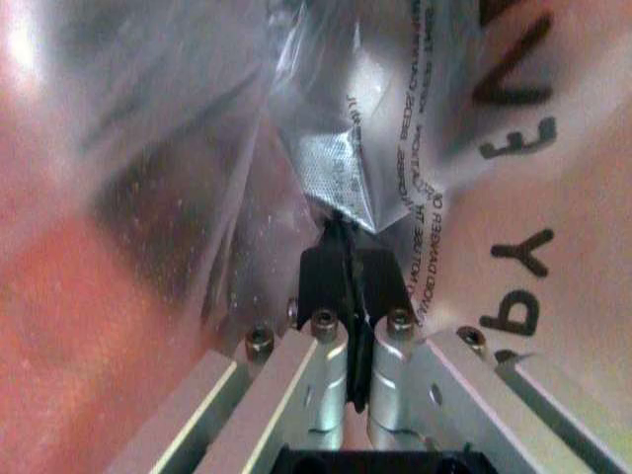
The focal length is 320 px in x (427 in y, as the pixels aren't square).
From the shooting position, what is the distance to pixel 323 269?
0.113m
